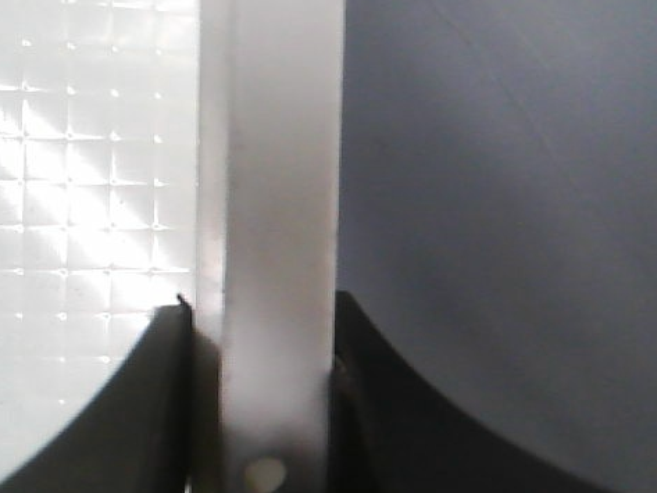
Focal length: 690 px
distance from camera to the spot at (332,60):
0.092 m.
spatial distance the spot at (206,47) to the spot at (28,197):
0.218 m.
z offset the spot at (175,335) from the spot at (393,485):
0.046 m.
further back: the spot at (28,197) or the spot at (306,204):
The spot at (28,197).
